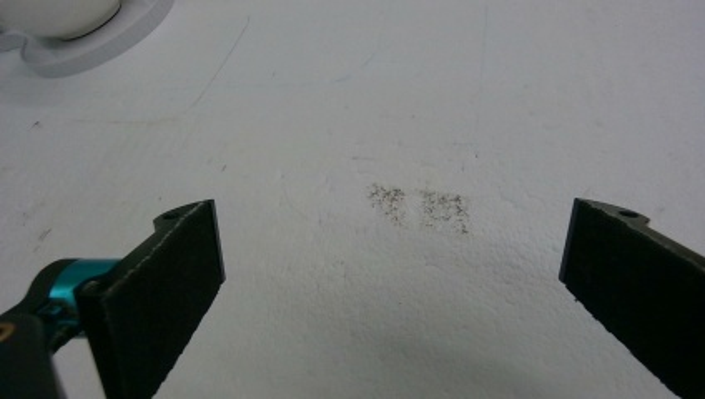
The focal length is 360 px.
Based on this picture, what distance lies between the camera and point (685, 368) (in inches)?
2.59

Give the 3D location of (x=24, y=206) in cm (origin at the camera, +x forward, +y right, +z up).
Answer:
(25.5, -23.3, -0.6)

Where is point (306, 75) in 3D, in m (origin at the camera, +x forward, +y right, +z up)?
(0.259, -0.032, 0.088)

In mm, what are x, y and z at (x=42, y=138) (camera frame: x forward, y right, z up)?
(299, -259, 50)

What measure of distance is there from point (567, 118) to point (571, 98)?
0.049 ft

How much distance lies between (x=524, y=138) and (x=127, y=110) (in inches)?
11.62

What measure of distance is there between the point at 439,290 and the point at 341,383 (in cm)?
5.5

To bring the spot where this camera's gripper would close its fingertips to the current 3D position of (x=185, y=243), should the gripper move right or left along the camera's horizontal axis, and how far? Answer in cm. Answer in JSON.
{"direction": "left", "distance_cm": 4.5}

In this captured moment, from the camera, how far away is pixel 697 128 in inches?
6.56

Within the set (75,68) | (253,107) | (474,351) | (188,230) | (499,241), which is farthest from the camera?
(75,68)

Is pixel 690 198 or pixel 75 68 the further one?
pixel 75 68

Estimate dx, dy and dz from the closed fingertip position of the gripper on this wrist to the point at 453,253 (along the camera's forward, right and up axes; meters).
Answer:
(0.050, 0.036, -0.018)

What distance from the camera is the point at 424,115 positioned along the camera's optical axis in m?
0.211

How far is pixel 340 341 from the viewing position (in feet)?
0.501

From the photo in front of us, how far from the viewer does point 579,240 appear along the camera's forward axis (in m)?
0.091

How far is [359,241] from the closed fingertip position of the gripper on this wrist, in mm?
66

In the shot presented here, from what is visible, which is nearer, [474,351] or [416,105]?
[474,351]

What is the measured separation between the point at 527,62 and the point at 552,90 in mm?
28

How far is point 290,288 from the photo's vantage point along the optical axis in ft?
0.563

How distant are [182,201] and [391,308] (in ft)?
0.473

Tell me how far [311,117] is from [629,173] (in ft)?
0.566

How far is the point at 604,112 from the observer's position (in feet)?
0.602

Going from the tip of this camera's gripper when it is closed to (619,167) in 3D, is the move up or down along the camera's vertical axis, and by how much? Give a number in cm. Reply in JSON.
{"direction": "up", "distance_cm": 2.1}

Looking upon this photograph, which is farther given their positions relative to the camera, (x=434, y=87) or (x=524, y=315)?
(x=434, y=87)

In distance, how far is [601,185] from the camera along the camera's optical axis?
16.3cm

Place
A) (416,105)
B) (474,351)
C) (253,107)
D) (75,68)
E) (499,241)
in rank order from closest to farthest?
(474,351) < (499,241) < (416,105) < (253,107) < (75,68)

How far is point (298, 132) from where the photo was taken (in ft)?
0.751
